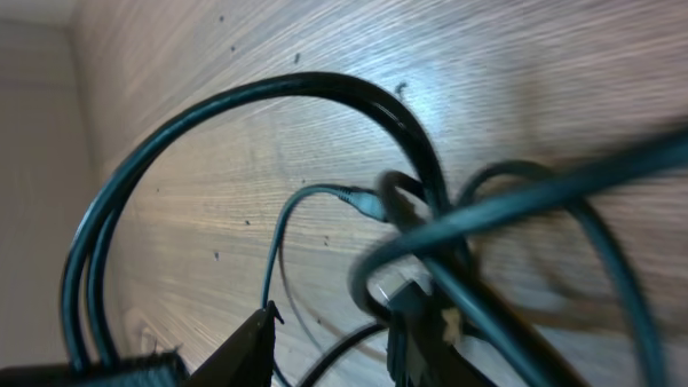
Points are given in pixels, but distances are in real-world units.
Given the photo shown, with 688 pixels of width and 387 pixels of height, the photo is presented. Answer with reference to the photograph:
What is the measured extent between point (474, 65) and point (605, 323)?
115mm

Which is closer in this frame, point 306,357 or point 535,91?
point 535,91

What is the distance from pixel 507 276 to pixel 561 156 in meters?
0.057

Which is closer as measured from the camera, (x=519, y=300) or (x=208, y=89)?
(x=519, y=300)

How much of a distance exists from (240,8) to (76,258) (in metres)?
0.230

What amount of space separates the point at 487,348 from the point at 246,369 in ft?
0.484

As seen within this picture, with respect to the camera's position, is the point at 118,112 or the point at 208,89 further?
the point at 118,112

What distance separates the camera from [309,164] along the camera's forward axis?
25.1 centimetres

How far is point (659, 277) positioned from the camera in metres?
0.128

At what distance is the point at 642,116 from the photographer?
12.5cm

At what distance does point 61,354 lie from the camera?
698 mm

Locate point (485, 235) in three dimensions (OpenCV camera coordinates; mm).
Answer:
(65, 19, 171)

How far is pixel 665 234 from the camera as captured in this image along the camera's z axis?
0.126m

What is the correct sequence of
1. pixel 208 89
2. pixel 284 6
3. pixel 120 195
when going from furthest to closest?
pixel 208 89, pixel 284 6, pixel 120 195

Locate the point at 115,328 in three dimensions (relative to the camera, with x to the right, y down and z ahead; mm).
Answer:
(-504, 296, 802)

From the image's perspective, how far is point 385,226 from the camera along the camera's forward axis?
21.3 centimetres

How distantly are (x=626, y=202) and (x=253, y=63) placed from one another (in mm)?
246

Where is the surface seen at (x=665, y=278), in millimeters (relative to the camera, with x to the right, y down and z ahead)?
(109, 29, 128)

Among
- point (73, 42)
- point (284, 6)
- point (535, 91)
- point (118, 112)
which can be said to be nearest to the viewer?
point (535, 91)

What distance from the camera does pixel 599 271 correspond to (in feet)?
0.462

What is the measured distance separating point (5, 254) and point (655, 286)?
88.2 cm

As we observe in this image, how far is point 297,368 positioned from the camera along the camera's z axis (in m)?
0.305

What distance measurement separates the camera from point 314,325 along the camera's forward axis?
0.278 metres
